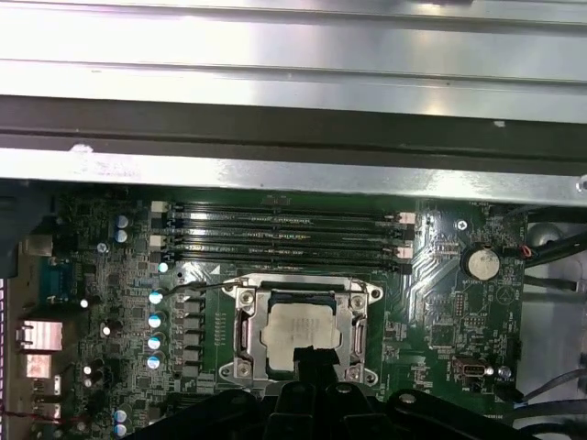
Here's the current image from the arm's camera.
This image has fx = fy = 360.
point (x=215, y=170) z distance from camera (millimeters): 84
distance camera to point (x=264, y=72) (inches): 10.2
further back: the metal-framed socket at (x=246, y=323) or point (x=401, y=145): metal-framed socket at (x=246, y=323)
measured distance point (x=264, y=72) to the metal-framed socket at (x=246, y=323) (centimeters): 17.4
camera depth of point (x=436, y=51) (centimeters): 25.6
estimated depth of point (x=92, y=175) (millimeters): 84
